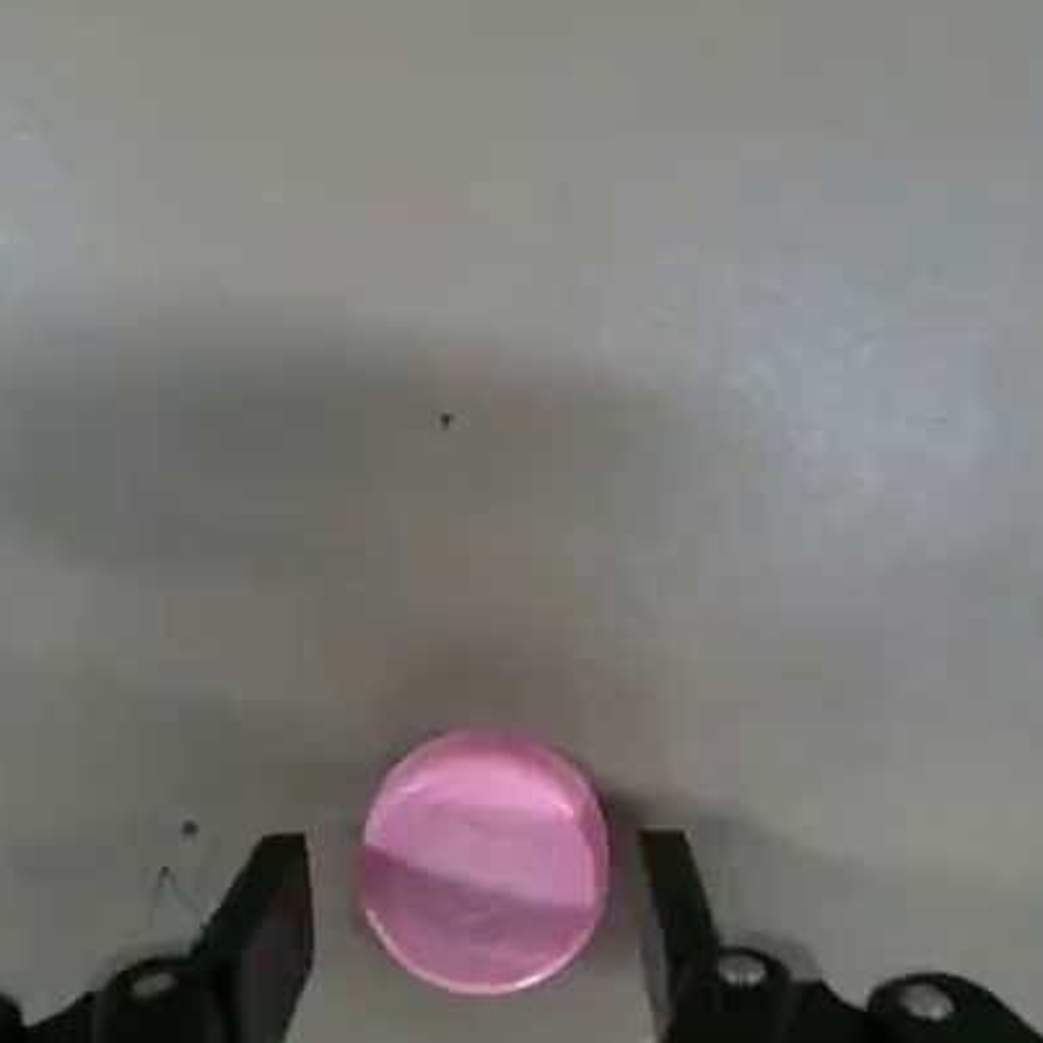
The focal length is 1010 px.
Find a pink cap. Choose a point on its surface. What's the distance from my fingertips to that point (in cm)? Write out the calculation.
Where the fingertips would meet: at (480, 870), depth ≈ 15.6 cm
Pink cap: at (483, 857), depth ≈ 14.7 cm
Forward = object depth − fingertip depth = 14.7 − 15.6 = -0.9 cm
Right of the fingertips ≈ 0.1 cm
Down from the fingertips ≈ -0.5 cm
Straight-line distance = √(forward² + right² + down²) = √((-0.9)² + 0.1² + (-0.5)²) = 1.0 cm
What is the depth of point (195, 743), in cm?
16.2
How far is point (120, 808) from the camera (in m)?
0.163
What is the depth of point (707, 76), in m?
0.149
